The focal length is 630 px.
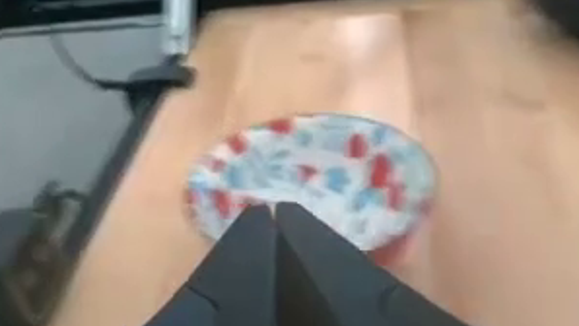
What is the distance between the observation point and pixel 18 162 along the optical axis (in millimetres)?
2011

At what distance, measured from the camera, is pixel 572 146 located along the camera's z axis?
40.8 centimetres

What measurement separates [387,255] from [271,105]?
231 millimetres

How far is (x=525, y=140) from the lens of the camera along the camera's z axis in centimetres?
41.8

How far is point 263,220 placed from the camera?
0.10m

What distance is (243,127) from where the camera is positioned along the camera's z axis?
0.47 m

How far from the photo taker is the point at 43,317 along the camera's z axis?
315 millimetres

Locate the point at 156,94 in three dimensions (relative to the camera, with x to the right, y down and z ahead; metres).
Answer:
(-0.113, -0.058, 0.521)

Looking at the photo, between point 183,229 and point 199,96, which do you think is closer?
point 183,229

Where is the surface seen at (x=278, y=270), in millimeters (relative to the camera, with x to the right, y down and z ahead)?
(-2, 14, 86)

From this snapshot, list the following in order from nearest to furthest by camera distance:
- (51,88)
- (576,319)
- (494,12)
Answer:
(576,319) < (494,12) < (51,88)

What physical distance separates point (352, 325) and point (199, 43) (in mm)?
560

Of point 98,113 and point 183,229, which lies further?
point 98,113

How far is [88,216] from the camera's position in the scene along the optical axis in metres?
0.39

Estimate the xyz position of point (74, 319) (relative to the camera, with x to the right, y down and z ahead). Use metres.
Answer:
(-0.112, 0.081, 0.323)

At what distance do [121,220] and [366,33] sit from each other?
29.8 centimetres

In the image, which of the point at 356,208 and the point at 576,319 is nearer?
the point at 576,319

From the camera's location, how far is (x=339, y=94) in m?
0.49

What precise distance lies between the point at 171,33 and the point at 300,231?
52.4cm

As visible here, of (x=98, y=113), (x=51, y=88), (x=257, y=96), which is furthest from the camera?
(x=51, y=88)

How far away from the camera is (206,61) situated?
567mm

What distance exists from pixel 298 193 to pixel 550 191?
14.1 centimetres

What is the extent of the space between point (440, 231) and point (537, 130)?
0.12 m
